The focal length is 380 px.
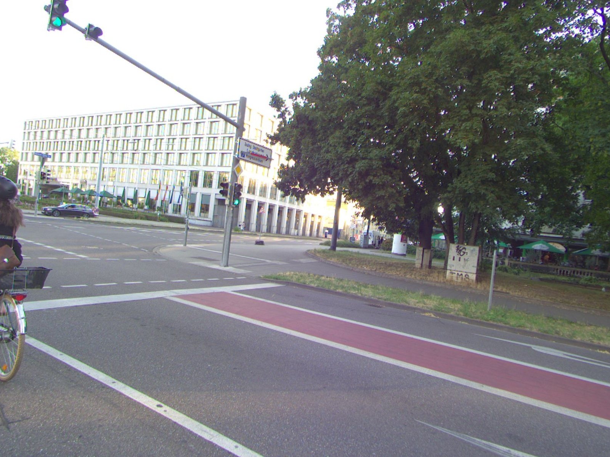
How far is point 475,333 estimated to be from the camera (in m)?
8.22

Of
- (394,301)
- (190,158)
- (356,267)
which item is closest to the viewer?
(394,301)

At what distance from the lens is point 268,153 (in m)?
15.5

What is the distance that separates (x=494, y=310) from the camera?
1044 cm

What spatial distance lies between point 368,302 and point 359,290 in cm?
141

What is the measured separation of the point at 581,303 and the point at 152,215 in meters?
60.8

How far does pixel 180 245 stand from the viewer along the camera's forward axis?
2168 cm

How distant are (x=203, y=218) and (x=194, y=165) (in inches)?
427

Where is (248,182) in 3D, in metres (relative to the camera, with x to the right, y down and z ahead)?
(-10.97, -8.48, 72.39)

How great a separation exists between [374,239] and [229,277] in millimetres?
43932

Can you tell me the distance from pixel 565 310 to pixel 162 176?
76.3 meters

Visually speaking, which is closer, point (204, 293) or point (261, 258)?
point (204, 293)

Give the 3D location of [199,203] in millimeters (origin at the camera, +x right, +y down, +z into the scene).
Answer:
(-20306, -4636, 71931)

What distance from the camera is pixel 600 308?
43.7ft

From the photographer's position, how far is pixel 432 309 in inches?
396

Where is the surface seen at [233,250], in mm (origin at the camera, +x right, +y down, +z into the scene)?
(-4200, 1221, 21811)

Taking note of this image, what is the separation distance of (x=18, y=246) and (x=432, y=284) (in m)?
14.5

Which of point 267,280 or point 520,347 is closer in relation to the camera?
point 520,347

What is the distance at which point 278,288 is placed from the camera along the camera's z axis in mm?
10966

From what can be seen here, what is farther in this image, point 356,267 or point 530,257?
point 530,257

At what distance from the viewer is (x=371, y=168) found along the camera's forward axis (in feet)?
46.4

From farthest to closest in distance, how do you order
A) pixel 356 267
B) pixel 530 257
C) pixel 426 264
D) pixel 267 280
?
pixel 530 257 → pixel 426 264 → pixel 356 267 → pixel 267 280

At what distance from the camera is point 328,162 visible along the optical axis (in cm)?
1654
